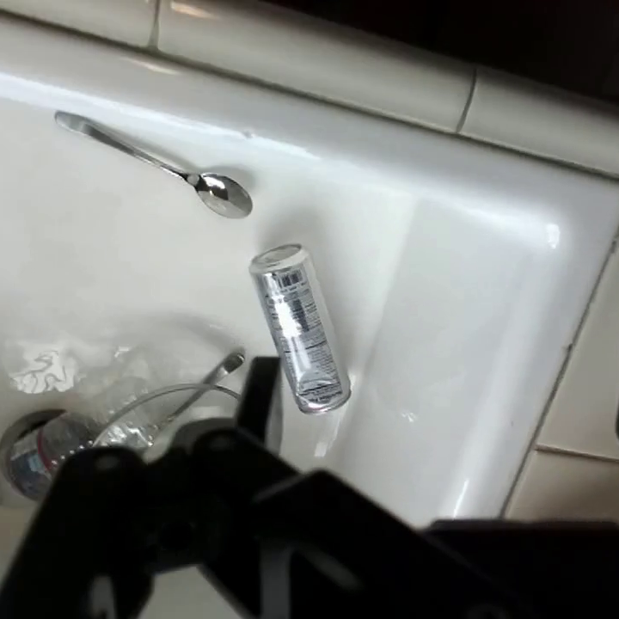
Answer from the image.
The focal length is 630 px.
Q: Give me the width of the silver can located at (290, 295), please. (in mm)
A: 50 mm.
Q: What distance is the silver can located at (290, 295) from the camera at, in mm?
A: 507 mm.
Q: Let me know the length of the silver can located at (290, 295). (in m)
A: 0.150 m.
